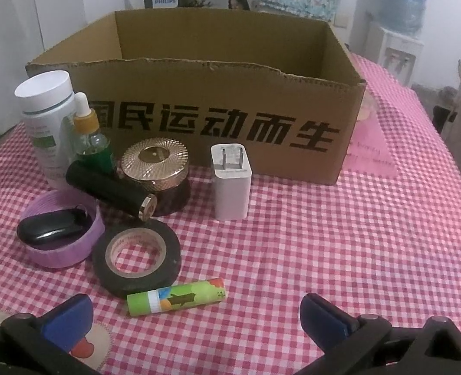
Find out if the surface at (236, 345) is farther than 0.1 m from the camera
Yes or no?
Yes.
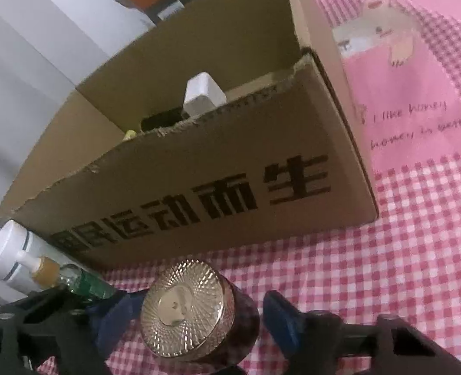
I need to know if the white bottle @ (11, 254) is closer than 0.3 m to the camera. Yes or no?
Yes.
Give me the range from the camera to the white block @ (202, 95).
0.294 m.
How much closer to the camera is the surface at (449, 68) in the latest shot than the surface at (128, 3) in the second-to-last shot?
1.444 m.
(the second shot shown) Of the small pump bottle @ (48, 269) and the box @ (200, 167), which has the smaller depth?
The box.
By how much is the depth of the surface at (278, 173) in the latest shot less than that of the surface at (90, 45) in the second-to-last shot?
0.211 m.
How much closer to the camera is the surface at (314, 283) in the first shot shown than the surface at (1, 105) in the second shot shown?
0.810 m.
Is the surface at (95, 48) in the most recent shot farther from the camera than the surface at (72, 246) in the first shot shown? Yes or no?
Yes.
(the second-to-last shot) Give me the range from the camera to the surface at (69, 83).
0.237 m.
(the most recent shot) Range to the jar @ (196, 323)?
0.126 m.
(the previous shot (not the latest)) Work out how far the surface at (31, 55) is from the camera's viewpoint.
1.154 m.
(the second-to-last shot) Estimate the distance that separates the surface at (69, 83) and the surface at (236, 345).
0.237 m.
